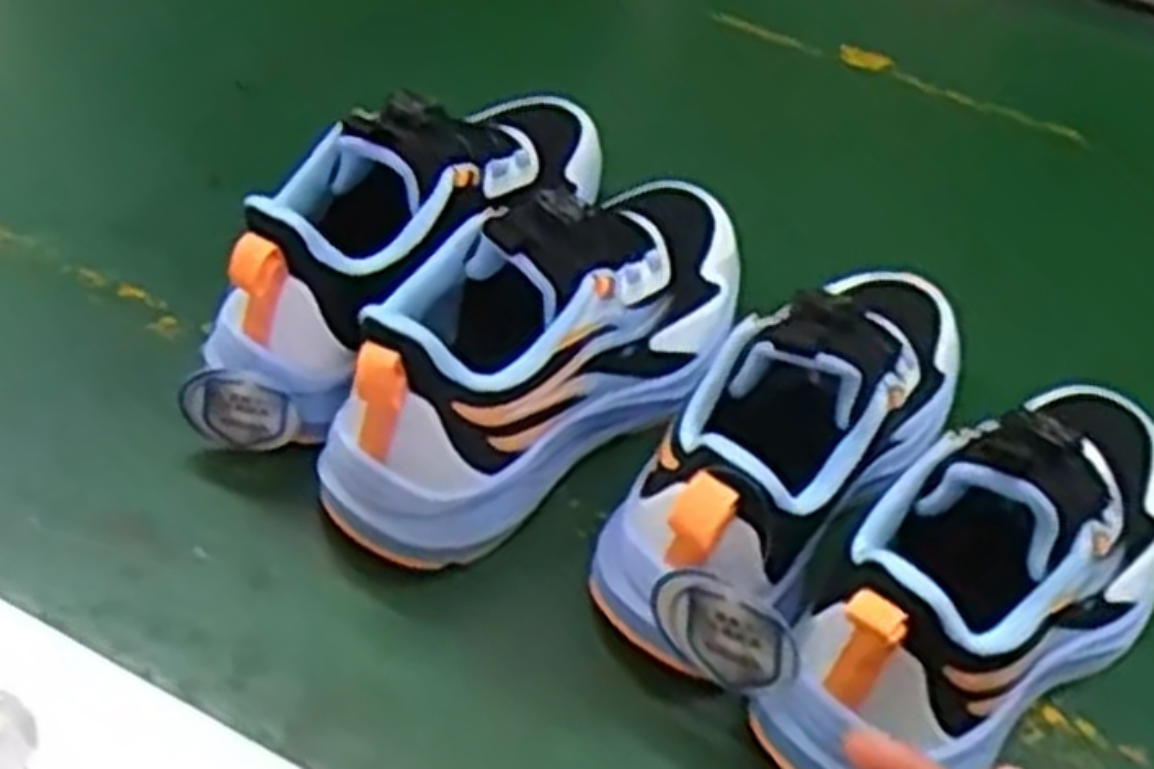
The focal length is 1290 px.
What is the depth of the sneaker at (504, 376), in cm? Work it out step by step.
Opposite edges: (323, 511), (723, 209)
Physical size parallel to the image plane ~ 22.2 cm
Apparent size = sqrt((723 - 323)**2 + (511 - 209)**2) = 501 px
Depth = focal length * physical size / apparent size = 1290 * 22.2 / 501 = 57.2 cm
